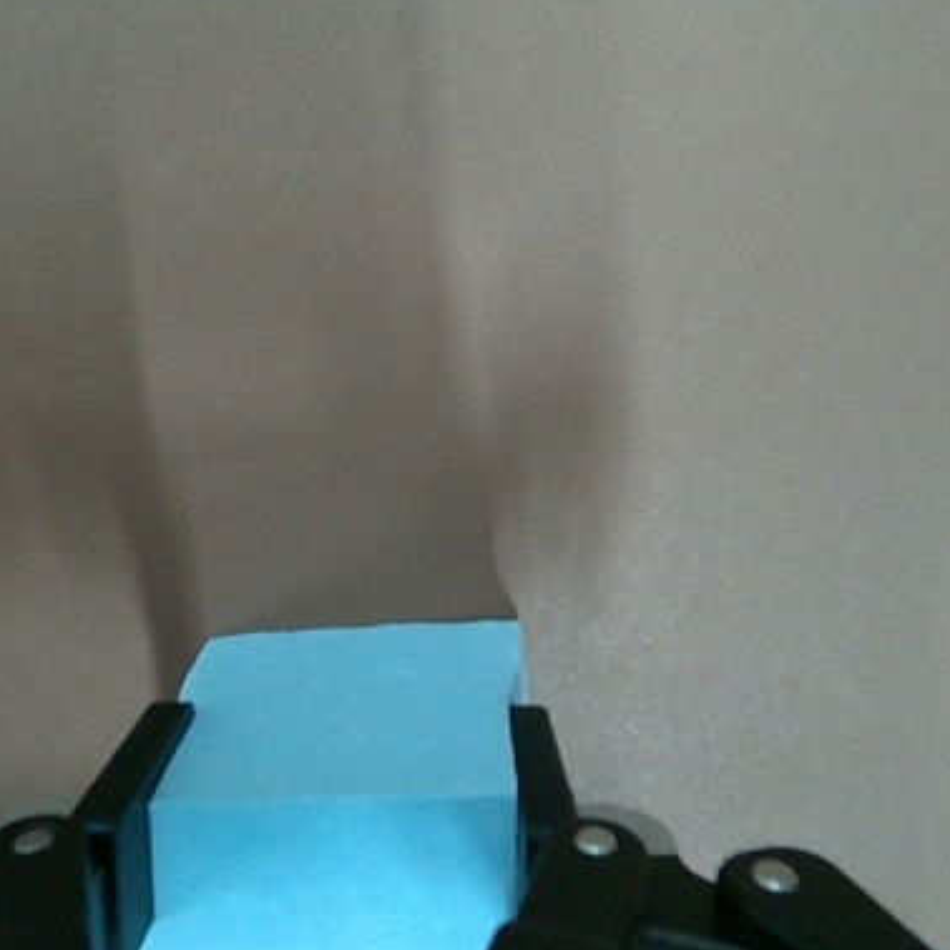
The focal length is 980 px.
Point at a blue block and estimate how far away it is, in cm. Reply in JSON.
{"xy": [327, 815], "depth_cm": 12.7}
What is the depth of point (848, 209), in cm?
16.4
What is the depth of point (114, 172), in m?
0.170
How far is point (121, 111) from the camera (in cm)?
16.8
